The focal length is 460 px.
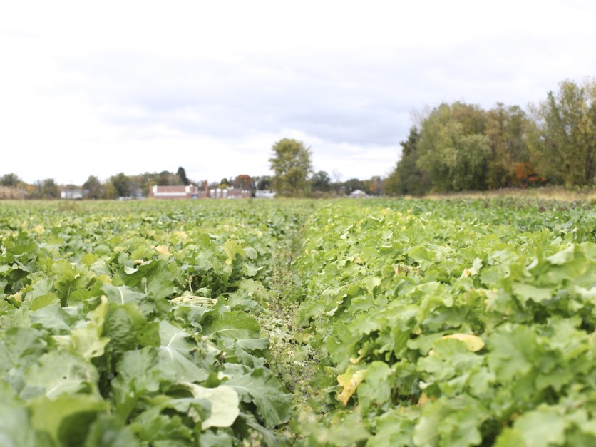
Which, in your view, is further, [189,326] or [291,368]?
[291,368]

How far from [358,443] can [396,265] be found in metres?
1.67

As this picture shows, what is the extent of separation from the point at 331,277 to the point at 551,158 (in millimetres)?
39597

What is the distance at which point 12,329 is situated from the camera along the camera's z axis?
2.17 m

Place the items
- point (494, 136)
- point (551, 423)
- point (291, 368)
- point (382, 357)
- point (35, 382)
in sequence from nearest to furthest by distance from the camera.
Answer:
point (551, 423)
point (35, 382)
point (382, 357)
point (291, 368)
point (494, 136)

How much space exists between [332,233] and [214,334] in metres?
5.19

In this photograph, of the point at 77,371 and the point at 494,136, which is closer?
the point at 77,371

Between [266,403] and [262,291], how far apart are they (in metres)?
3.41

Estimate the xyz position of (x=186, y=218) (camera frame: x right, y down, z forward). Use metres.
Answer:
(-3.76, -0.17, 15.66)

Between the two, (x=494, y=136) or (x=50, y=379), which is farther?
(x=494, y=136)

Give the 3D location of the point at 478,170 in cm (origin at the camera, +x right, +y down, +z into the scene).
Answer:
(2178, -643, 5545)

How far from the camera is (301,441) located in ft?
9.68

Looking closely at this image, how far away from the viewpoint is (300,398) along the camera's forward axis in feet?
11.8

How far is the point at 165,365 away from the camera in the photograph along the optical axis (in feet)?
7.29

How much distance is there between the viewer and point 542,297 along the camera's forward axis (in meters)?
2.01

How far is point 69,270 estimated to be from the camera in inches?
139

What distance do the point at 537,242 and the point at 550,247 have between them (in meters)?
0.11

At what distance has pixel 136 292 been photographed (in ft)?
9.49

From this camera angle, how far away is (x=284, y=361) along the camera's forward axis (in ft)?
14.2

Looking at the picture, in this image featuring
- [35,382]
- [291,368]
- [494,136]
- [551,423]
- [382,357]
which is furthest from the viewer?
[494,136]

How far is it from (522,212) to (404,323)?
1044 centimetres

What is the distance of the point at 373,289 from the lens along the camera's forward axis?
4.02m

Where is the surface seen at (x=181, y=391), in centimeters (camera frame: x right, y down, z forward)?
(-57, 83, 229)
